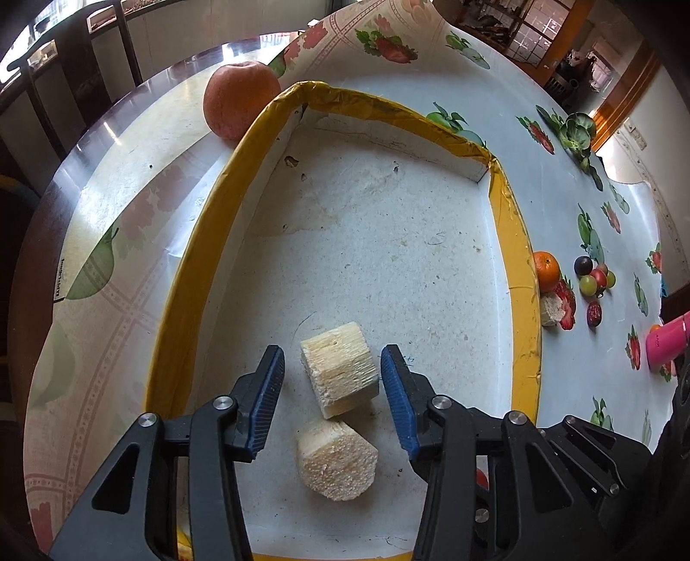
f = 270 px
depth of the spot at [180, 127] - 0.234 m
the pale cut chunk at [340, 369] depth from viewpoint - 0.102 m
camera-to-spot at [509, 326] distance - 0.150 m
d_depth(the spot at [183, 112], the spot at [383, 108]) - 0.067 m
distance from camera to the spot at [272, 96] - 0.169 m
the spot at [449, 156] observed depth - 0.203 m
